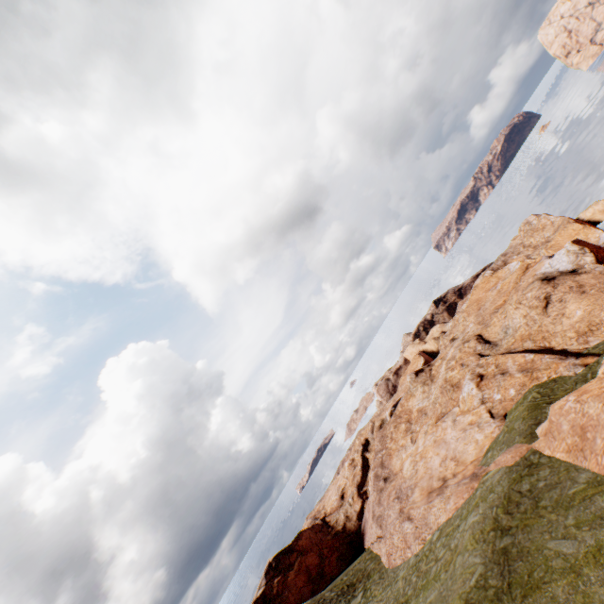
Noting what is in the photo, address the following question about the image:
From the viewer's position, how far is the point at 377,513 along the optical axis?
3347 cm

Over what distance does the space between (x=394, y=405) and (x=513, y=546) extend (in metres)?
46.4

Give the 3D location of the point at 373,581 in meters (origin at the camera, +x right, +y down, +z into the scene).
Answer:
(5.84, 22.95, 24.77)

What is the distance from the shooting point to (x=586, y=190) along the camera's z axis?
61906 millimetres

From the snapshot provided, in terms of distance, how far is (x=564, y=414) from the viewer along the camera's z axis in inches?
583

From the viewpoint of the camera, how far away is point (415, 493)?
26.9m

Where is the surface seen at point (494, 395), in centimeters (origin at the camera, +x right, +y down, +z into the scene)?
(1670, 812, 2612)

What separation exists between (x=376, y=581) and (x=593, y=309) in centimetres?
2724

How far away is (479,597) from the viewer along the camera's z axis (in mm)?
11438

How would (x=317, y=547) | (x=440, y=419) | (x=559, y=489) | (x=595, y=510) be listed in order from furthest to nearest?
(x=317, y=547), (x=440, y=419), (x=559, y=489), (x=595, y=510)

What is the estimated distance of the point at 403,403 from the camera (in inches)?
2061

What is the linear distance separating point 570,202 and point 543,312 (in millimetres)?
58606

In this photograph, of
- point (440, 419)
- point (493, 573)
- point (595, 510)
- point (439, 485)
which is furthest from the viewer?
point (440, 419)

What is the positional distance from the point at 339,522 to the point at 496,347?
39064 millimetres

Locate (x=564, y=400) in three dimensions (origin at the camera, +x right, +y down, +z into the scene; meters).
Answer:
(13.06, 4.90, 15.01)

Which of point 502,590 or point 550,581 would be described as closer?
point 550,581

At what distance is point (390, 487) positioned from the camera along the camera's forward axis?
111 ft

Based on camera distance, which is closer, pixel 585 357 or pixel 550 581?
pixel 550 581

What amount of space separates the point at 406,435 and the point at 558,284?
27168mm

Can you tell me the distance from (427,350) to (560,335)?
52554 mm

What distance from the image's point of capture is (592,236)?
139 feet

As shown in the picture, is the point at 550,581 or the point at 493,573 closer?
the point at 550,581

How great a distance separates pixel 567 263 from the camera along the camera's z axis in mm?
26906
